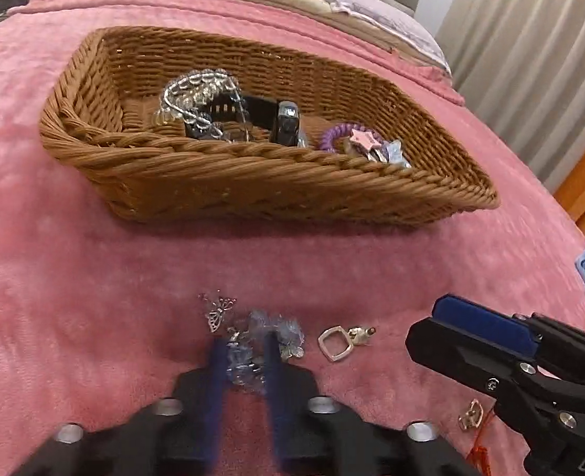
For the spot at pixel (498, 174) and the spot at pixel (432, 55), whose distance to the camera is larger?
spot at pixel (432, 55)
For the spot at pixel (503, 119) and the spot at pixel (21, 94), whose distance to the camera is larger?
spot at pixel (503, 119)
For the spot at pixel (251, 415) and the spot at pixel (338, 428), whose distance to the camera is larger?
spot at pixel (251, 415)
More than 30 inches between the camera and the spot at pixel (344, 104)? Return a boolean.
false
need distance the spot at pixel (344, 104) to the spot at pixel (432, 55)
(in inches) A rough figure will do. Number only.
52
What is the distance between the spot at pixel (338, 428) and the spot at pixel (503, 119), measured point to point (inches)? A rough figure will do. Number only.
84
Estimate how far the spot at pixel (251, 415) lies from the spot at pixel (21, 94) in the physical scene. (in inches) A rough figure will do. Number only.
12
